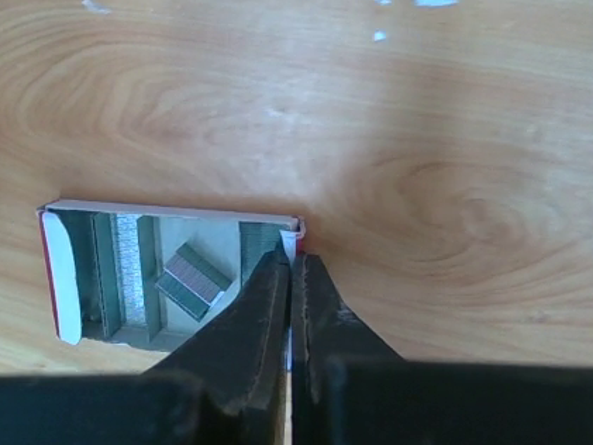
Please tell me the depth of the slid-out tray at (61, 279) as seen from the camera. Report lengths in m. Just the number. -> 0.159
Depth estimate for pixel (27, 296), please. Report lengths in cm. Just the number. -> 17.8
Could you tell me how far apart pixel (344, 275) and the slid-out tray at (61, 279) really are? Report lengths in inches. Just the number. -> 2.9
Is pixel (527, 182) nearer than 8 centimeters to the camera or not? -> nope
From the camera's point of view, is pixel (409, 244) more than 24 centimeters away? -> nope
